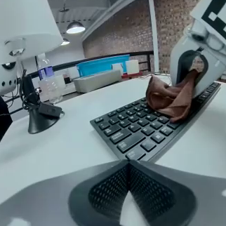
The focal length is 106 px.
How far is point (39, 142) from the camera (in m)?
0.181
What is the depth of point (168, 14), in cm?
161.0
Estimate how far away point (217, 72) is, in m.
0.141
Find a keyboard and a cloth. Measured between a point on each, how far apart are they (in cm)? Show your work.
Keyboard: pixel (128, 125), depth ≈ 16.9 cm
Cloth: pixel (173, 94), depth ≈ 18.1 cm
Gap in the image plane ≈ 9.7 cm
Depth gap = 18.1 - 16.9 = 1.2 cm
Straight-line distance = sqrt(gap in the image plane^2 + depth gap^2) = sqrt(9.7^2 + 1.2^2) = 9.8 cm
